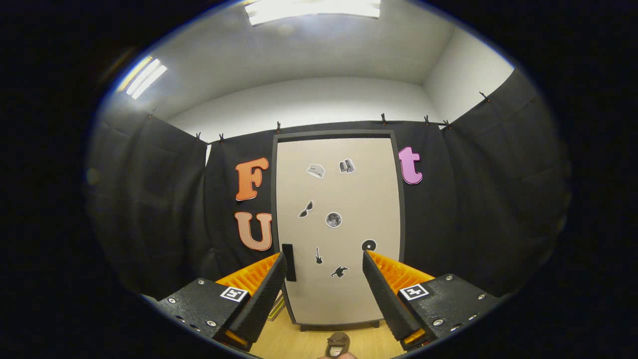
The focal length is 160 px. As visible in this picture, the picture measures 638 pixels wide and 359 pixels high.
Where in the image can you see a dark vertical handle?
[288, 262]

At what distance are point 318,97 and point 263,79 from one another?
840 millimetres

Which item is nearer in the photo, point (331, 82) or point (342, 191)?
point (342, 191)

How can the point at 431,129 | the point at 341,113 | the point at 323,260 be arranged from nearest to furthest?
the point at 323,260 → the point at 431,129 → the point at 341,113

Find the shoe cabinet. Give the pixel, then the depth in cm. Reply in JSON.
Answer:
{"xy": [339, 199], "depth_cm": 44.6}

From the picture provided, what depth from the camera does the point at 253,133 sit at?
1147 mm

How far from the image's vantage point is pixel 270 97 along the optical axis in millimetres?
1548

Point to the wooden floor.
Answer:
[294,339]

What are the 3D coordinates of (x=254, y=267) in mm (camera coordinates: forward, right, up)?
(106, -54, -73)

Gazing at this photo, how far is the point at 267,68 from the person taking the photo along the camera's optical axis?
4.419ft

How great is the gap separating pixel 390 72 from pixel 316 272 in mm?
2225

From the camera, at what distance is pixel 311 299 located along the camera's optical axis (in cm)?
40.0

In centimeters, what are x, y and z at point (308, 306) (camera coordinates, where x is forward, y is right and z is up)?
(39.5, -4.8, -45.8)

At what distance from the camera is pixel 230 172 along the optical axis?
1.095 metres

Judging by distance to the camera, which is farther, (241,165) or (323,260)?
(241,165)

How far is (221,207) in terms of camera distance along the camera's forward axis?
3.453ft

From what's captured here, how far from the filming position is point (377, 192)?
1.447 ft

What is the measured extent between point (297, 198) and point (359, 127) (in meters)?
0.848

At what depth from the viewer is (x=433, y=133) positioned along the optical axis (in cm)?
94.3

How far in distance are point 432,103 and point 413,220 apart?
1617 millimetres

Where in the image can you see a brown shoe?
(338, 344)
